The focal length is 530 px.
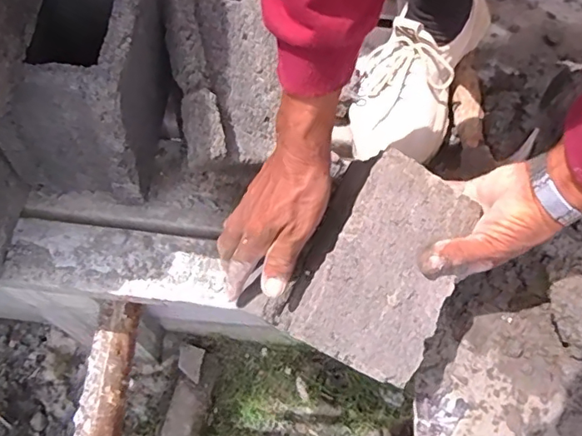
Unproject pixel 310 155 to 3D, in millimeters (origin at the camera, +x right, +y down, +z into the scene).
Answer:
(15, -50, 417)

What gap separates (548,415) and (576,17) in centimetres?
56.0

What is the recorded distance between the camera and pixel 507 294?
58.0 centimetres

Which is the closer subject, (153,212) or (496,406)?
(496,406)

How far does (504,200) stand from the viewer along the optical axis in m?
0.454

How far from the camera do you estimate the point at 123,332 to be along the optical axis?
0.595 m

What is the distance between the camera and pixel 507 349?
1.838ft

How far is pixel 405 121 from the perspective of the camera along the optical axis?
23.91 inches

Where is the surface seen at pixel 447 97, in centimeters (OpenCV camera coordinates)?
(18.5, -14.3, 62.6)

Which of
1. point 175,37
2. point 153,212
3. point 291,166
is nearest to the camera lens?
point 291,166

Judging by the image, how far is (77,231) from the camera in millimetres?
583

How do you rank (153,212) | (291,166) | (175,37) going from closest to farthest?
(291,166) → (175,37) → (153,212)

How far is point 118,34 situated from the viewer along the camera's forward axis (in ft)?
1.484

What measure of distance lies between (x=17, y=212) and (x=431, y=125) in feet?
1.583

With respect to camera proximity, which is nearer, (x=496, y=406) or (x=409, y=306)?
(x=409, y=306)

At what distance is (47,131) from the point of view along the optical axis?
0.493 m

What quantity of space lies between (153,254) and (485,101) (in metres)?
0.420

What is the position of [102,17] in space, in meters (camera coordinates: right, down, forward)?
(-0.167, -0.179, 0.465)

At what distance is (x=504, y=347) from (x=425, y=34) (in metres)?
0.347

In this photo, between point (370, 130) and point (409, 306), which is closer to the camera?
point (409, 306)

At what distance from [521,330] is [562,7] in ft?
1.623

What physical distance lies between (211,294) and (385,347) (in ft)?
0.666

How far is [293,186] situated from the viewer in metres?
0.429
